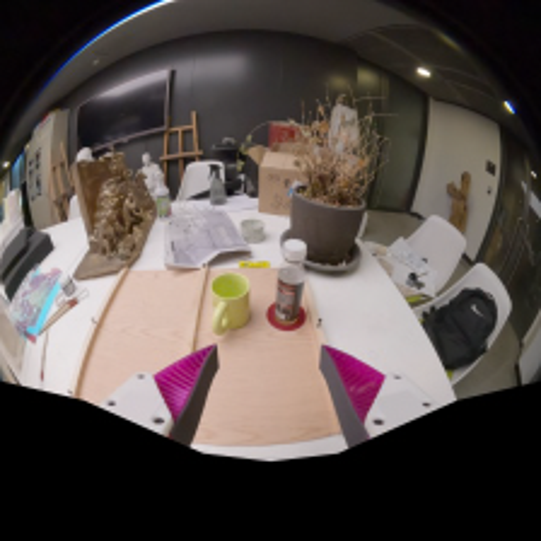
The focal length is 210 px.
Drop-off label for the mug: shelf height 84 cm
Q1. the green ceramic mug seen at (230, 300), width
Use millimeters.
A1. Approx. 66 millimeters.

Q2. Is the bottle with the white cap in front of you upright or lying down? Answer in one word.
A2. Upright

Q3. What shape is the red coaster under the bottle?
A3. Round, a flat disc

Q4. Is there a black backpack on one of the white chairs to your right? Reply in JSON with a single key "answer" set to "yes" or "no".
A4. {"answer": "yes"}

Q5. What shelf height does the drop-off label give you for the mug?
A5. 84 cm

